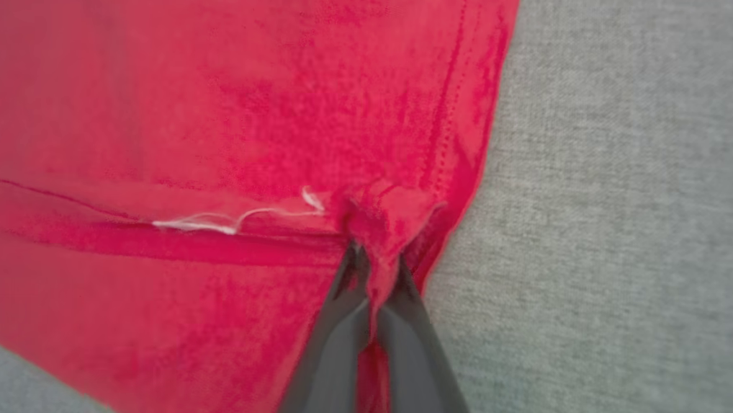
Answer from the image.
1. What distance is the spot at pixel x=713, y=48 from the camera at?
About 9.9 cm.
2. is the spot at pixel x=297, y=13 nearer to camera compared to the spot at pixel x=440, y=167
Nope.
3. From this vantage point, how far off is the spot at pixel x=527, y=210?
About 9.7 cm.
